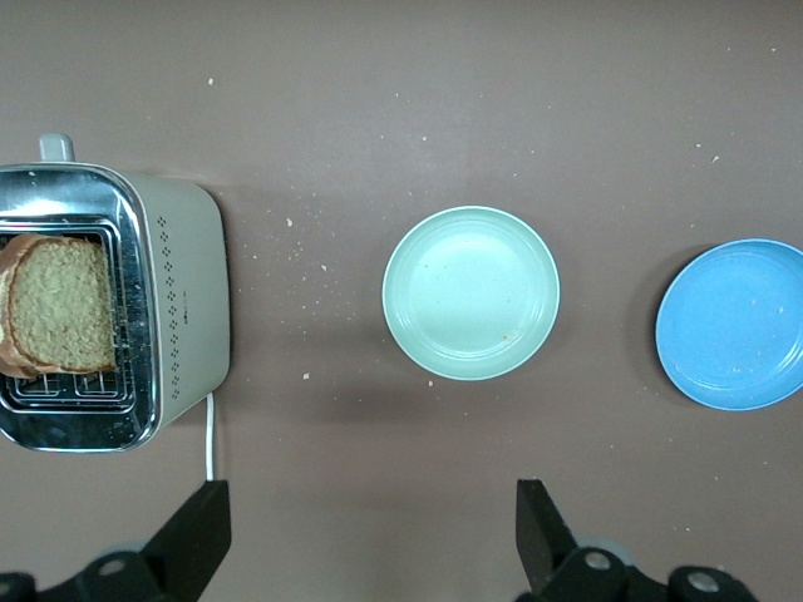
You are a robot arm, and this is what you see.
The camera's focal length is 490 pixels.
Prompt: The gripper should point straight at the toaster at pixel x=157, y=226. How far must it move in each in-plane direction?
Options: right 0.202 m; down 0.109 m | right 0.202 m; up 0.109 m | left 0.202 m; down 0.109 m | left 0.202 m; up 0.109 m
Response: left 0.202 m; up 0.109 m

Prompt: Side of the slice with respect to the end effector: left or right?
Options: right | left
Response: left

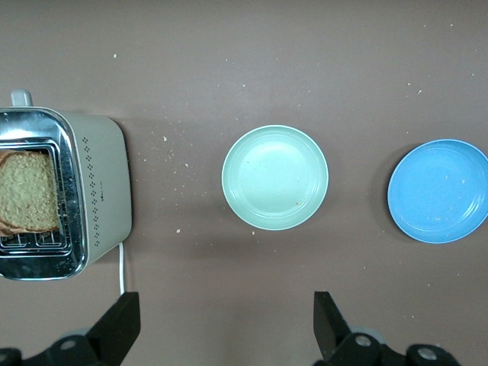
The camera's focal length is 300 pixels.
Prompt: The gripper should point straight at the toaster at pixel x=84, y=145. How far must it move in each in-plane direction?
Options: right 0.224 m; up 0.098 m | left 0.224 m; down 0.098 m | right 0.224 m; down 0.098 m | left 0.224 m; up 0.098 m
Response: left 0.224 m; up 0.098 m

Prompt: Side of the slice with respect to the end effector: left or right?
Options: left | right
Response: left

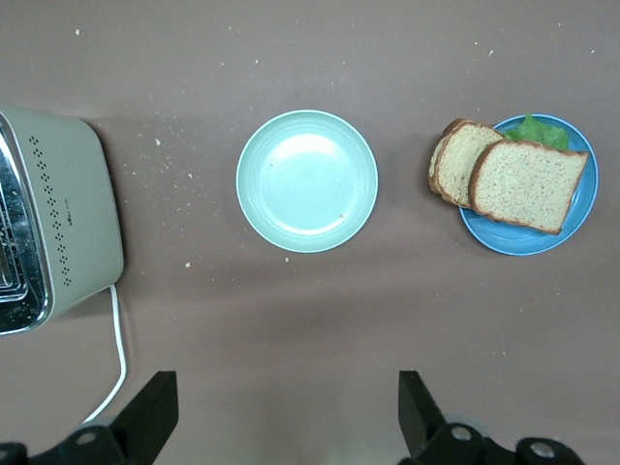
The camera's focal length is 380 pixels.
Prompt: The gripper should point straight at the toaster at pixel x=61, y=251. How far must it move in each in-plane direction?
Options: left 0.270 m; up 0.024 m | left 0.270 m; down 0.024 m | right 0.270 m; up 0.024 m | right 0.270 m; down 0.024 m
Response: left 0.270 m; up 0.024 m

